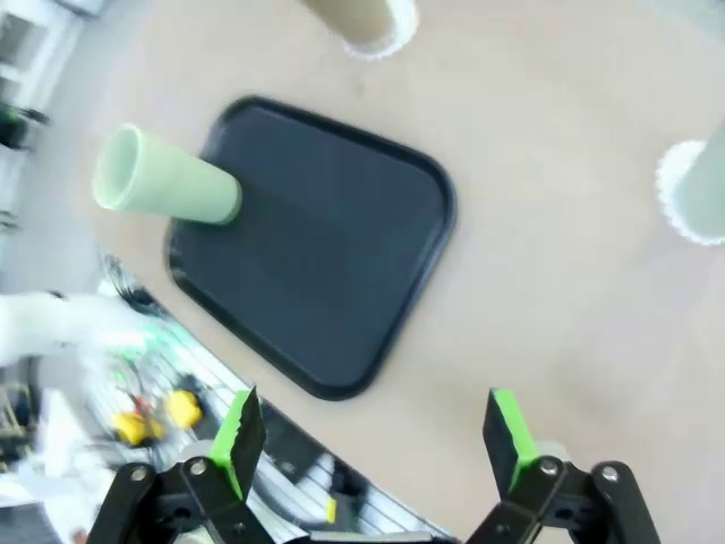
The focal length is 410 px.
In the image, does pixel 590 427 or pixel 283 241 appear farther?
pixel 283 241

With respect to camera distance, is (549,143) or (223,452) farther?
(549,143)

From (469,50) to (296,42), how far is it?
0.737ft

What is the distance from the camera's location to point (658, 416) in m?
0.283

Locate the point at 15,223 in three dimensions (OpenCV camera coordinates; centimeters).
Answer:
(-324.6, -59.1, 279.8)

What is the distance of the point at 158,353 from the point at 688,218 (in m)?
0.856

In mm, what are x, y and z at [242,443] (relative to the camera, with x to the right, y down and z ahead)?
(-37, 48, 117)

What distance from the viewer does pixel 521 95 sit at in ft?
1.139

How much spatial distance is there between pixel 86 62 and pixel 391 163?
3404mm

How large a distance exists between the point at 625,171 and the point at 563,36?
156mm

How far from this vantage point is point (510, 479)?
0.101 meters

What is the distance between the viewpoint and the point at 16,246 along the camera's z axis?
275.0cm

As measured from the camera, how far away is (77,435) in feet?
2.638

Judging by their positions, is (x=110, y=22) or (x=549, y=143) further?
(x=110, y=22)

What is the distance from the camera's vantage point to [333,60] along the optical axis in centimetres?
43.2

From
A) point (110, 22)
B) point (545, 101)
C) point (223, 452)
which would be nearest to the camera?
point (223, 452)

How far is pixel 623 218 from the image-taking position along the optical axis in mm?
309

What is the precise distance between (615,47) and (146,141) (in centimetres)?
47.0

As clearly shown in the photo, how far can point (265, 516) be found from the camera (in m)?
0.624

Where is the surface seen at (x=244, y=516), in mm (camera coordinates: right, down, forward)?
(-27, 52, 80)

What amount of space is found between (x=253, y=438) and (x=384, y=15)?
16.18 inches

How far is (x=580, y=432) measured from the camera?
31.3 centimetres

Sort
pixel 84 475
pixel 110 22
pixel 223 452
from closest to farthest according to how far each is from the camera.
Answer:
pixel 223 452, pixel 84 475, pixel 110 22
